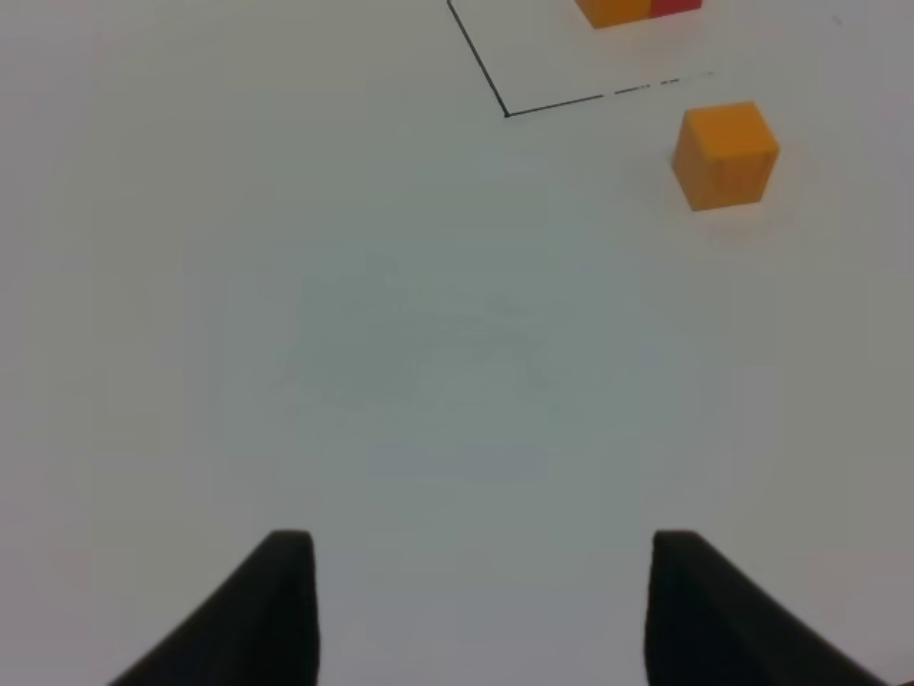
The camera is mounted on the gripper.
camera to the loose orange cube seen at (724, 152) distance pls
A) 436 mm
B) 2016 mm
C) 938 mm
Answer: A
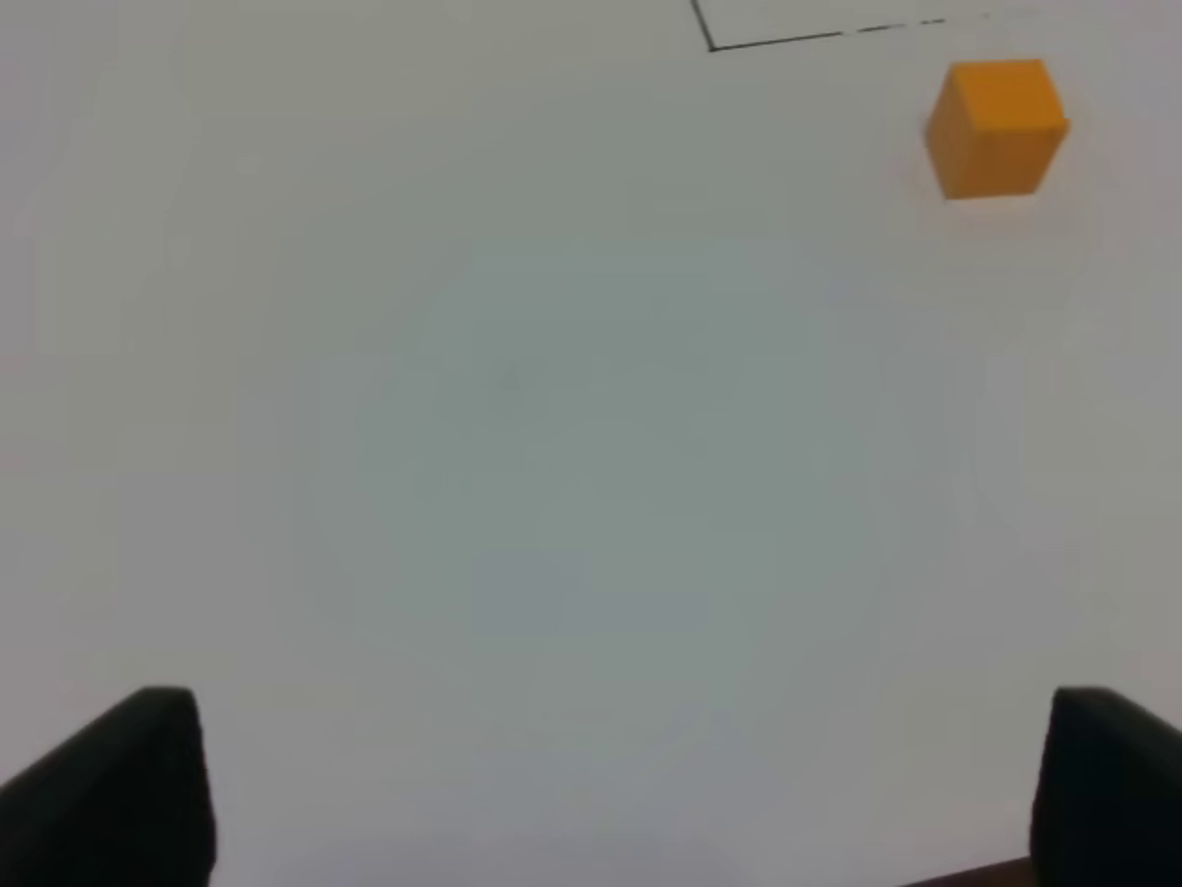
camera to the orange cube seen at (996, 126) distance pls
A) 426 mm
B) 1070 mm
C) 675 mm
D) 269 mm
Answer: A
